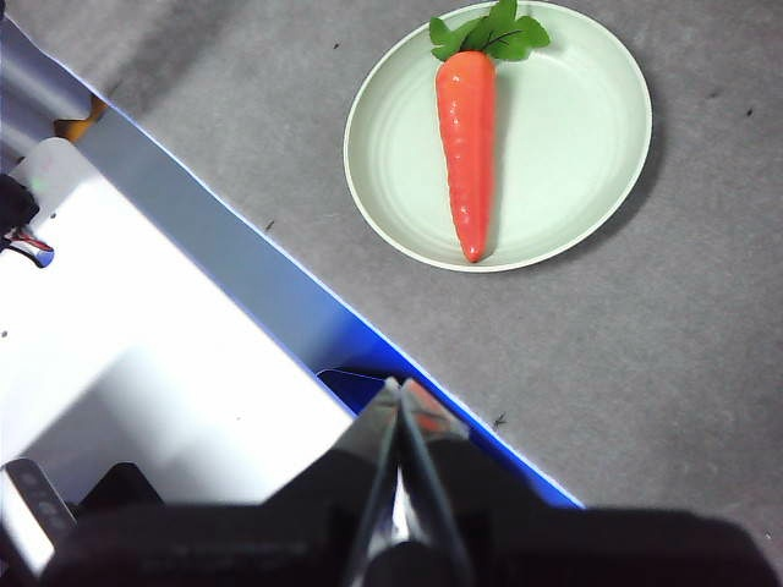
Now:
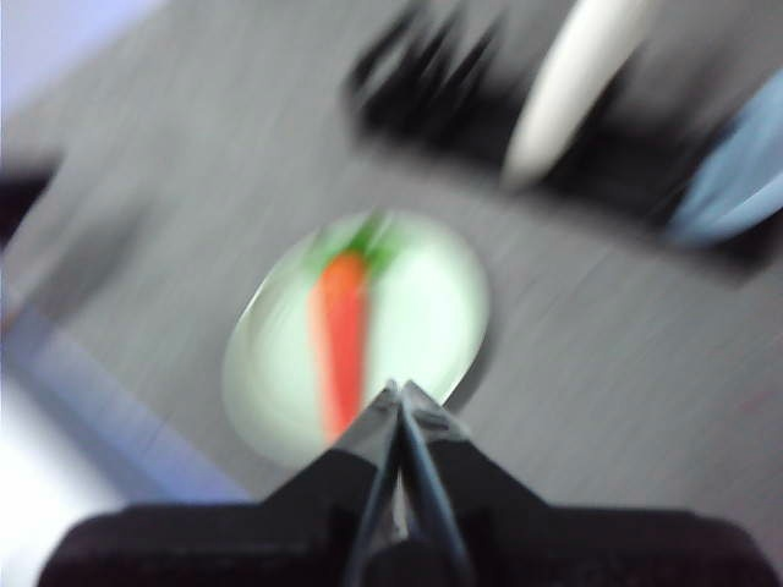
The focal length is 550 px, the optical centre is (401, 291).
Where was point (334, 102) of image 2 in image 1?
out of view
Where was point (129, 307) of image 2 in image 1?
[230, 87]
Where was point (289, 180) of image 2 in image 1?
out of view
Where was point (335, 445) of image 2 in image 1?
on the gripper
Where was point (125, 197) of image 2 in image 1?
out of view
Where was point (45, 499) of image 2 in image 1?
[165, 287]
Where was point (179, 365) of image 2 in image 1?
[288, 158]
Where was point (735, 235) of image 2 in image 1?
out of view
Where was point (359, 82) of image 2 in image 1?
out of view
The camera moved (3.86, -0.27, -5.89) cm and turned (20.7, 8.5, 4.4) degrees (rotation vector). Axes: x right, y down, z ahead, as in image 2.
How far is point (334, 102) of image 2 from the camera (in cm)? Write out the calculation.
In image 1: out of view, so can't triangulate
Estimated depth ≈ 65.4 cm
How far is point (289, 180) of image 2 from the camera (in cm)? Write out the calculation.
In image 1: out of view, so can't triangulate
Estimated depth ≈ 59.3 cm
